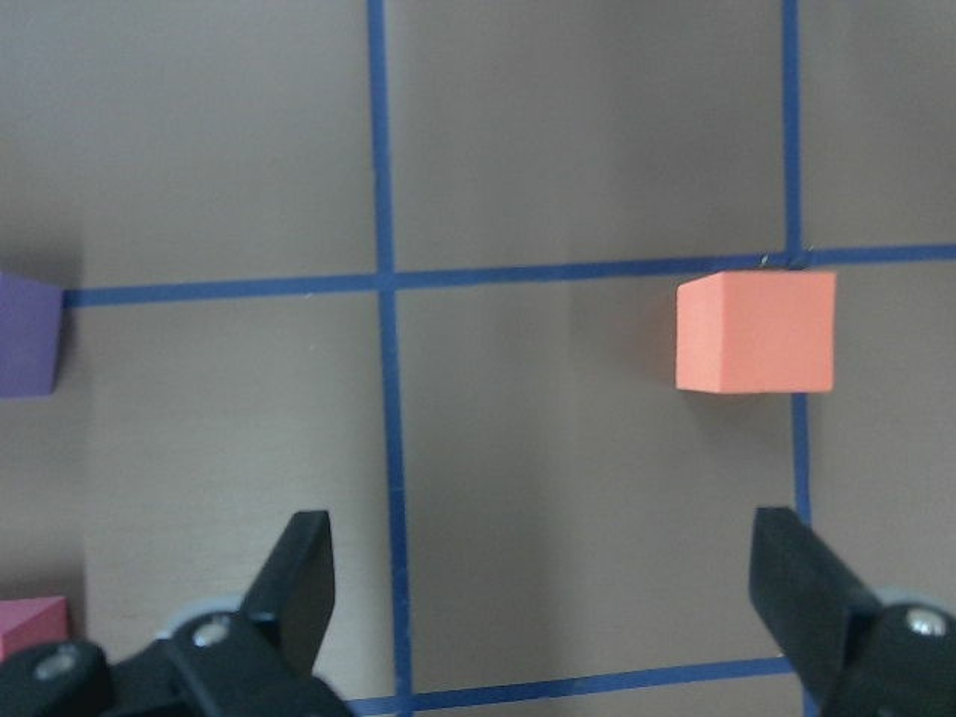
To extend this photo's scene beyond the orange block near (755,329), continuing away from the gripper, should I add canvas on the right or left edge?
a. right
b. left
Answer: a
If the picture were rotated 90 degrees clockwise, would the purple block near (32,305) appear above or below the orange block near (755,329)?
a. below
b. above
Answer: b
